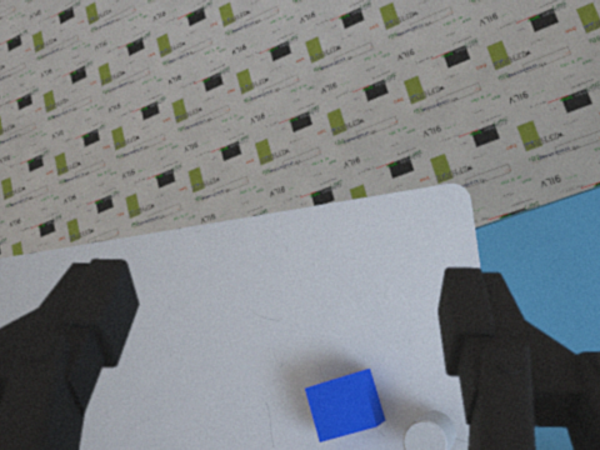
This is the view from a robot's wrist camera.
In this image, the depth of the block at (x=345, y=405) is roughly 17 inches.
Comparing how far the cylinder at (x=430, y=433) and point (x=366, y=240) are from the camera, the nearer is the cylinder at (x=430, y=433).
Point (x=394, y=420) is at a depth of 17 inches.
From the lens, point (x=411, y=224) is about 18 inches away.
The camera is separated from point (x=1, y=99) by 59 inches.
